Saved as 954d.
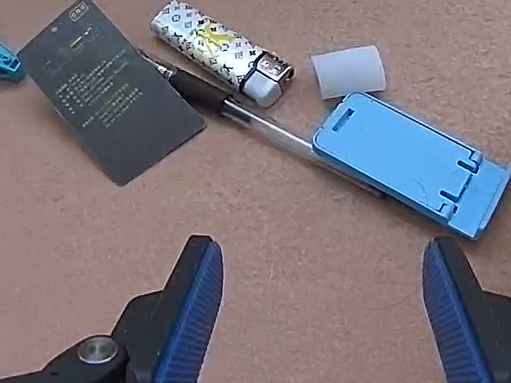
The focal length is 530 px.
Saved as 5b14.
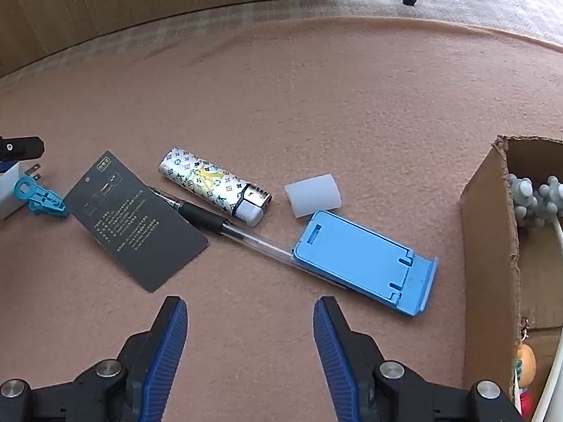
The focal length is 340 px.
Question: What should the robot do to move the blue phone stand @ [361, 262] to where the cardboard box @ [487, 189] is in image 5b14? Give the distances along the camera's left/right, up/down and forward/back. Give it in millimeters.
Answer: right 58 / up 38 / back 37

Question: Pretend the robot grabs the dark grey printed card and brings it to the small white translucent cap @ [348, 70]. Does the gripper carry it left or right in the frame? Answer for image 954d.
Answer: right

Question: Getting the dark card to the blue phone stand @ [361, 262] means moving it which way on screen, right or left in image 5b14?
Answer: right

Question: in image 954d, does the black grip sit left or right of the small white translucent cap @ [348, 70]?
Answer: left

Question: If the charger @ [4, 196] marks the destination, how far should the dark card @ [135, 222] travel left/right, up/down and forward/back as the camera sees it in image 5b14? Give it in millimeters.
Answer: left 141 / up 22 / forward 30

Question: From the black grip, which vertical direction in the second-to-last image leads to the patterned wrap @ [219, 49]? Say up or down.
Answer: up

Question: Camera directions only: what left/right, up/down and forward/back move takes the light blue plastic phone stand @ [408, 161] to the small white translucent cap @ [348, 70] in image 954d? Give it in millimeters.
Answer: left 23 / up 38 / forward 23

